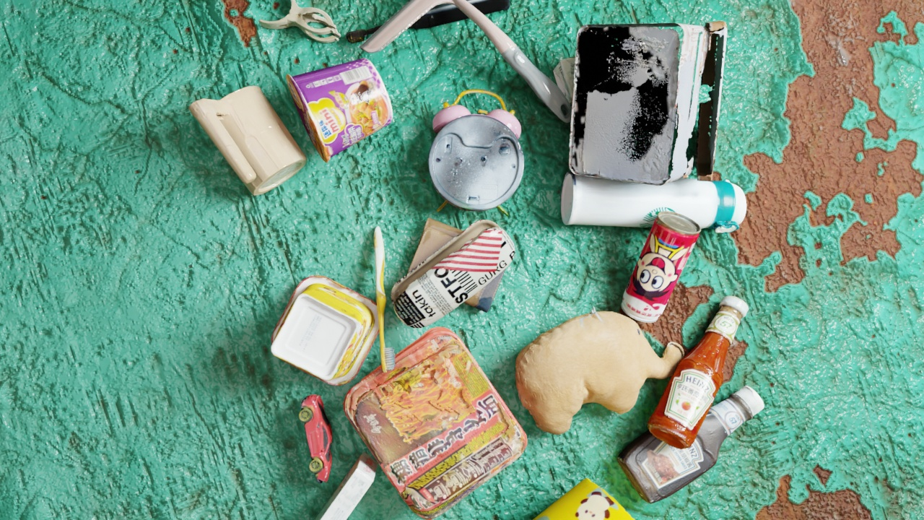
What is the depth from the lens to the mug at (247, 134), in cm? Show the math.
Edges: (202, 99), (265, 193)
True span across the line of sight ≈ 13.3 cm
Apparent span = √((265 - 202)² + (193 - 99)²) = 113 px
Focal length ≈ 660 px
Distance = focal length × true span / apparent span = 660 × 13.3 / 113 = 77.7 cm
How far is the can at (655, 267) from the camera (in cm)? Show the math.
Edges: (682, 215), (634, 319)
True span across the line of sight ≈ 14.1 cm
Apparent span = √((682 - 634)² + (319 - 215)²) = 115 px
Distance = focal length × true span / apparent span = 660 × 14.1 / 115 = 80.9 cm
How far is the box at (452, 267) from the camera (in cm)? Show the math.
Edges: (394, 310), (511, 238)
True span across the line of sight ≈ 16.6 cm
Apparent span = √((511 - 394)² + (310 - 238)²) = 137 px
Distance = focal length × true span / apparent span = 660 × 16.6 / 137 = 80.0 cm
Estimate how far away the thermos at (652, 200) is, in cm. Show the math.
Edges: (561, 199), (746, 207)
True span across the line of sight ≈ 23.5 cm
Apparent span = √((746 - 561)² + (207 - 199)²) = 185 px
Distance = focal length × true span / apparent span = 660 × 23.5 / 185 = 83.8 cm
